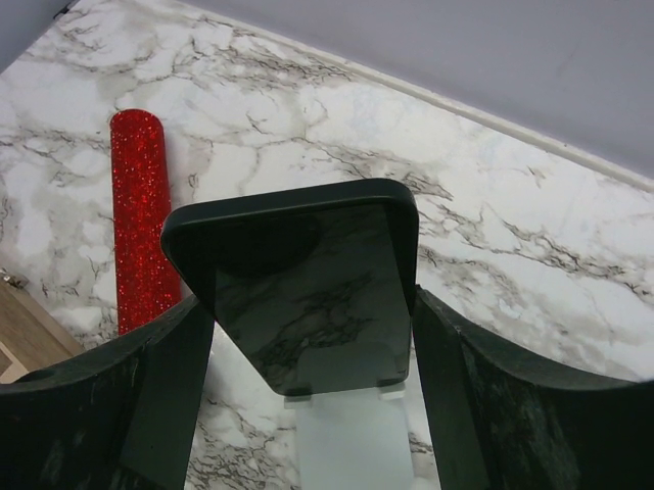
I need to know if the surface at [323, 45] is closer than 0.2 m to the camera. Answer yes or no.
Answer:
No
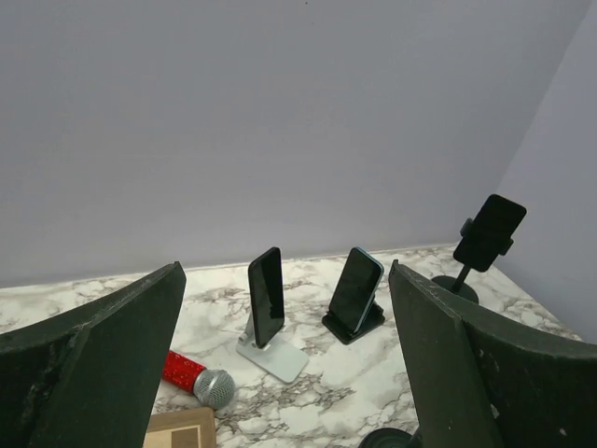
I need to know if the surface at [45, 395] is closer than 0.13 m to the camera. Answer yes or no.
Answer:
Yes
